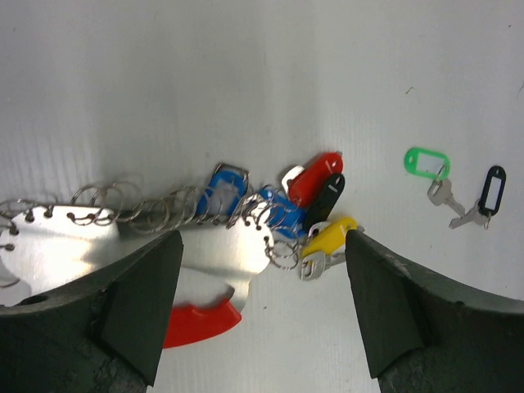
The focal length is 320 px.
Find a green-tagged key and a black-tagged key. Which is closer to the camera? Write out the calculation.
Green-tagged key: at (424, 163), depth ≈ 26.2 cm
Black-tagged key: at (319, 212), depth ≈ 22.4 cm
Compare the depths: 22.4 < 26.2
Answer: black-tagged key
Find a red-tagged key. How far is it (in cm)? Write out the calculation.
Pixel: (304, 187)
Edge pixels: (292, 201), (339, 153)
Size in pixels = √((339 - 292)² + (201 - 153)²) = 67 px
Actual size ≈ 4.8 cm
Depth = focal length · actual size / size in pixels = 320 · 4.8 / 67 = 22.9 cm
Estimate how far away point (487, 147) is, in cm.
29.0
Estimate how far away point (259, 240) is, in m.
0.216
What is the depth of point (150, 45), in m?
0.175
